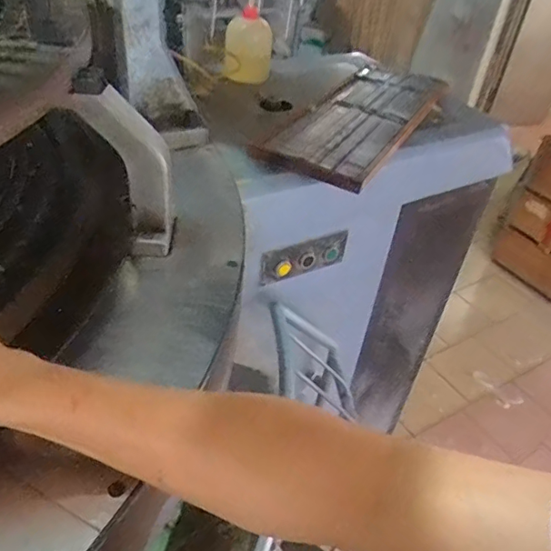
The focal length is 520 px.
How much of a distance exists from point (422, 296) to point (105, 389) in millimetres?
957

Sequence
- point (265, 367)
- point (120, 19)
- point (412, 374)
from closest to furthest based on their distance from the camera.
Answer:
point (120, 19)
point (265, 367)
point (412, 374)

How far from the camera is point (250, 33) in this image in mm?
938

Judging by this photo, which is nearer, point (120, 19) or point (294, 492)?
point (294, 492)

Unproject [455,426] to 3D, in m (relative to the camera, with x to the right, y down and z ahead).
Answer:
(0.658, 0.552, 1.907)

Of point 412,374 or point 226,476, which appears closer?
point 226,476

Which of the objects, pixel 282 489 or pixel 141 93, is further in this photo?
pixel 141 93

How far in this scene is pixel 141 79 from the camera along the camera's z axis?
0.70 meters

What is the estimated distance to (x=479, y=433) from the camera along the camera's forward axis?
1.91 m

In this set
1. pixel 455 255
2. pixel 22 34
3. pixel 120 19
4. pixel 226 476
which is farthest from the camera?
pixel 455 255

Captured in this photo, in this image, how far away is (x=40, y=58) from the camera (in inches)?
16.44

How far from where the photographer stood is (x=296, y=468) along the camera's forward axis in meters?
0.33

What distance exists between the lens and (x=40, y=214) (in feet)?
1.84

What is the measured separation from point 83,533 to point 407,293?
0.92 m

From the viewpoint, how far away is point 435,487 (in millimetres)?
303

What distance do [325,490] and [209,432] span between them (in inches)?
3.19

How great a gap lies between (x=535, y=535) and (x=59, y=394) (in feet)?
0.88

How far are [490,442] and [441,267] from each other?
42.68 inches

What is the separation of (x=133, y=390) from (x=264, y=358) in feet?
2.08

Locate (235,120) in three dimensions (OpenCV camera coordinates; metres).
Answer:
(-0.068, -0.266, 0.896)

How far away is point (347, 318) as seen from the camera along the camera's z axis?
3.480 ft

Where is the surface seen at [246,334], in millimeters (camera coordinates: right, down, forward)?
(-50, 102, 913)

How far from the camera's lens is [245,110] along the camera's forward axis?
2.941 ft
